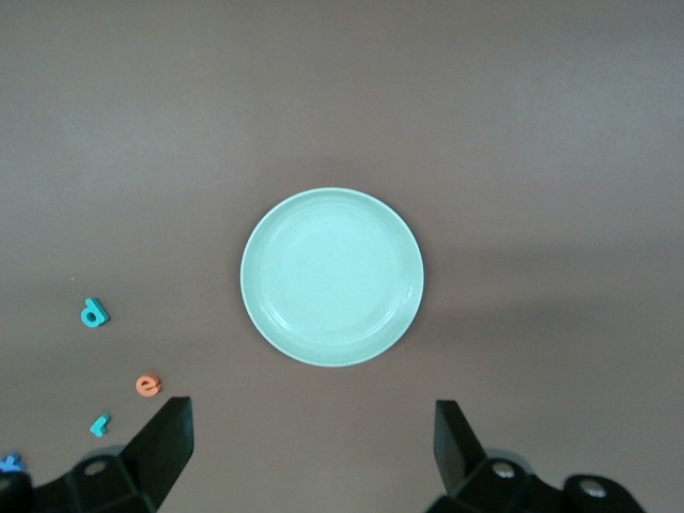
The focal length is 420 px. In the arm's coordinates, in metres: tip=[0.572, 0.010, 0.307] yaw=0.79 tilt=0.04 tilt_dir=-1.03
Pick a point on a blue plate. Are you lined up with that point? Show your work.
Blue plate: at (331, 273)
Spot straight below the gripper: (335, 269)
Offset right in the image ≈ -0.004 m
Offset up in the image ≈ -0.004 m
Image right, in the arm's axes = (cos(yaw), sin(yaw)) = (cos(0.79), sin(0.79)) = (0.704, 0.710)
Image up, in the arm's axes = (-sin(yaw), cos(yaw)) = (-0.710, 0.704)
Move = offset right * image right + offset up * image up = -0.004 * (0.704, 0.710) + (-0.004) * (-0.710, 0.704) = (0.000, -0.006) m
New position = tip + move = (0.572, 0.010) + (0.000, -0.006) = (0.572, 0.004) m
Length of the move = sqrt(0.000^2 + (-0.006)^2) = 0.006 m
Lined up (within 0.02 m)? 0.006 < 0.02, so yes
